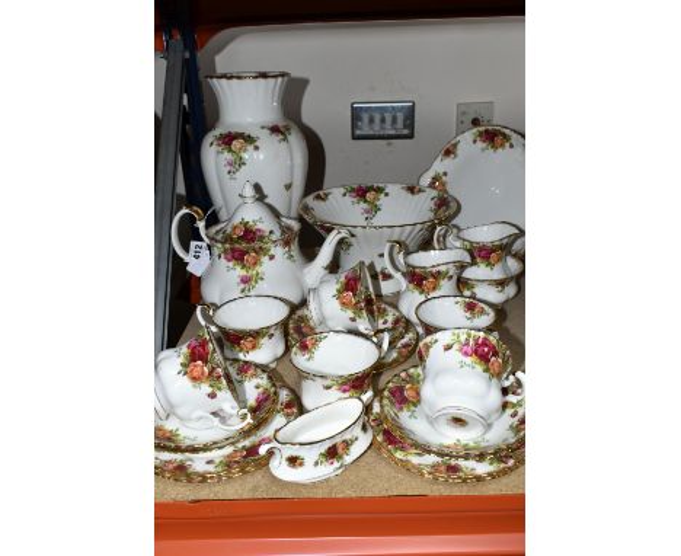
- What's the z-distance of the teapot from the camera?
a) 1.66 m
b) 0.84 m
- a
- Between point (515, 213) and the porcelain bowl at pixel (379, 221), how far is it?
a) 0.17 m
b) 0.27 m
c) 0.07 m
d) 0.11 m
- b
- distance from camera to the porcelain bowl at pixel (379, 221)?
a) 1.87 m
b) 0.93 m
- a
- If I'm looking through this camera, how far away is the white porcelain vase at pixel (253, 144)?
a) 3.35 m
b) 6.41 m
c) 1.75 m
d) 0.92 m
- c
